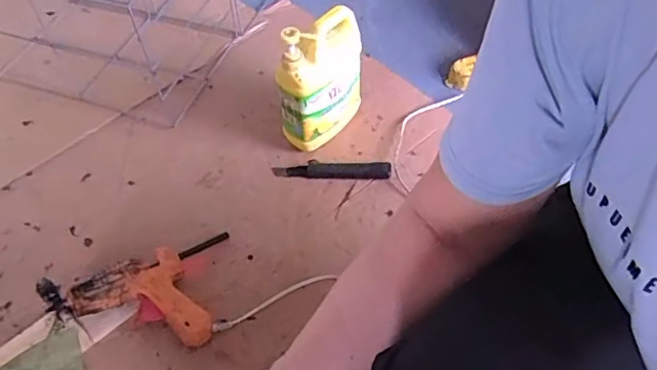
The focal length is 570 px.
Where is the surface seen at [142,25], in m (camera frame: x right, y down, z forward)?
(-0.374, -0.323, 1.138)

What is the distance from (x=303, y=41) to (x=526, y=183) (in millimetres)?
515

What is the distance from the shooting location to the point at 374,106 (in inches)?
40.22

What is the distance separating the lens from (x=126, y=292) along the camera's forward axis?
0.79 metres

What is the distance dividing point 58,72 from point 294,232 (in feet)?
2.09

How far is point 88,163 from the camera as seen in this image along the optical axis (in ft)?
3.17

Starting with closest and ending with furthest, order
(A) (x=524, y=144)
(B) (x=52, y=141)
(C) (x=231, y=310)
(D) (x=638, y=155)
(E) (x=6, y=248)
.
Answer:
(D) (x=638, y=155) → (A) (x=524, y=144) → (C) (x=231, y=310) → (E) (x=6, y=248) → (B) (x=52, y=141)

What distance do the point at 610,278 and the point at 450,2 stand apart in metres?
0.97

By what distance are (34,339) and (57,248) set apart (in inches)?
6.26

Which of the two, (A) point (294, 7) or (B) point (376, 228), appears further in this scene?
(A) point (294, 7)

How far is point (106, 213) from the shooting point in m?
0.92

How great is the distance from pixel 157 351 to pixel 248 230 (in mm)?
223

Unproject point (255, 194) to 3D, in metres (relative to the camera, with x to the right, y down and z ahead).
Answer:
(-0.119, 0.015, 0.930)

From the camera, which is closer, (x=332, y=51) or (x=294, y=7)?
(x=332, y=51)

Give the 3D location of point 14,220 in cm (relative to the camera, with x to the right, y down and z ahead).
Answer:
(-50.8, 5.8, 91.0)

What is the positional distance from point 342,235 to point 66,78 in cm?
69.5

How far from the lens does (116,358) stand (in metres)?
0.77

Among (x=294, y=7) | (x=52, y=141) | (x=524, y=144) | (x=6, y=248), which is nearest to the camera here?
(x=524, y=144)

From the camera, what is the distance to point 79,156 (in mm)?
978

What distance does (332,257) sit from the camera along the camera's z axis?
86.2 centimetres

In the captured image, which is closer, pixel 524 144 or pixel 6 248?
pixel 524 144

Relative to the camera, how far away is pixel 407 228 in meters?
0.43

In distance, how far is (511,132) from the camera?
1.122ft
